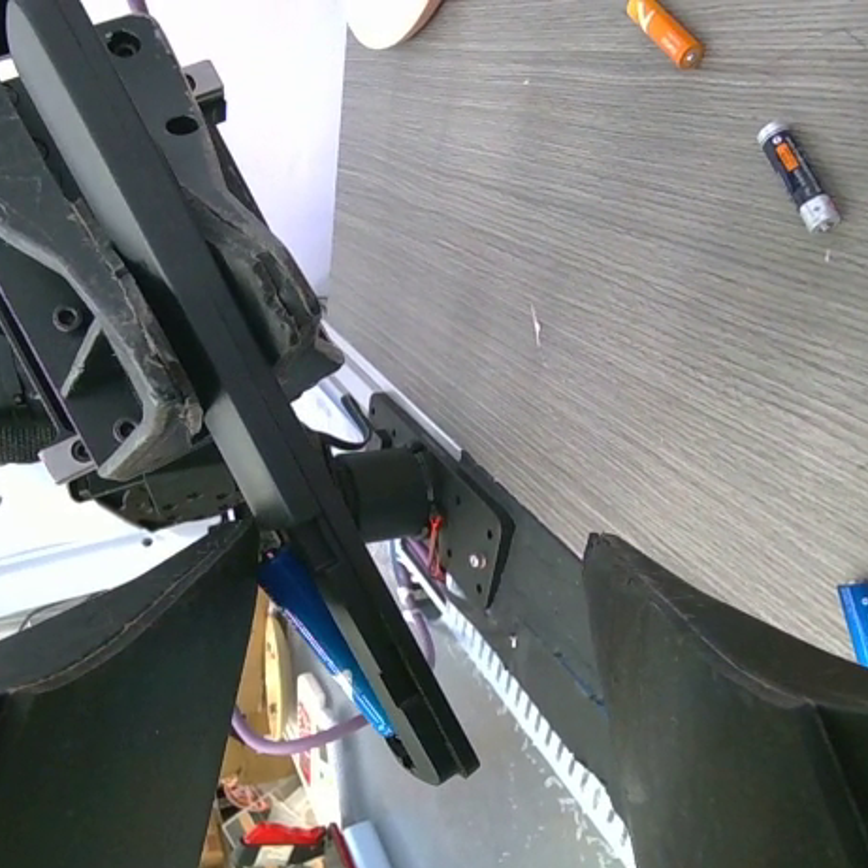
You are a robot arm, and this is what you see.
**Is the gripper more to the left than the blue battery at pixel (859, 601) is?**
yes

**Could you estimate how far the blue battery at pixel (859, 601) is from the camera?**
approx. 9.4 inches

